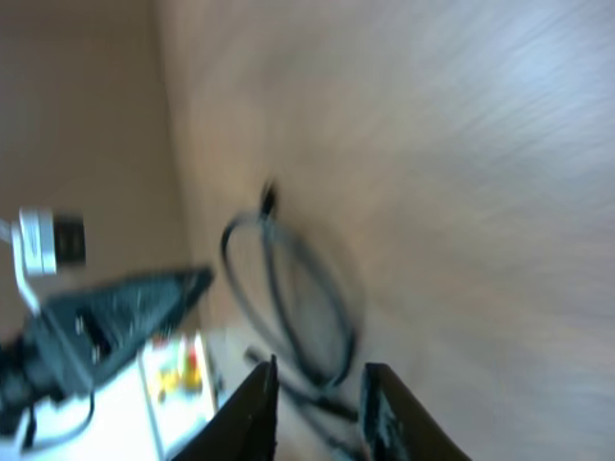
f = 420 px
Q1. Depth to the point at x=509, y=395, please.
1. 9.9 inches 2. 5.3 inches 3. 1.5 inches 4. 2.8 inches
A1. 2.

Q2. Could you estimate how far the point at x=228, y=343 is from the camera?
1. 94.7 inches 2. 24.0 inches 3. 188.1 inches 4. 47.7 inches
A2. 2.

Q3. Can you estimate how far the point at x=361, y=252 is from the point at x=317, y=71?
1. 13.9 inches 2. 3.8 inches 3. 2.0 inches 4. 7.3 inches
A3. 2.

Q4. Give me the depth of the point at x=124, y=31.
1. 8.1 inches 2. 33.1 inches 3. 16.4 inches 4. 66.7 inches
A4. 2.

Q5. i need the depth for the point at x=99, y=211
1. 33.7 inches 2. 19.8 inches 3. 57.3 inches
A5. 1.

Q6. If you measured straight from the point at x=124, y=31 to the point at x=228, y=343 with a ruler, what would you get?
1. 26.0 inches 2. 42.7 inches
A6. 1.

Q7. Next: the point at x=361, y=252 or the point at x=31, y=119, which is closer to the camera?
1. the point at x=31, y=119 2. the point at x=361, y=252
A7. 2.

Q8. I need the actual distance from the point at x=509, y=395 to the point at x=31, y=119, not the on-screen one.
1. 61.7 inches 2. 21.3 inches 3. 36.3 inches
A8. 3.

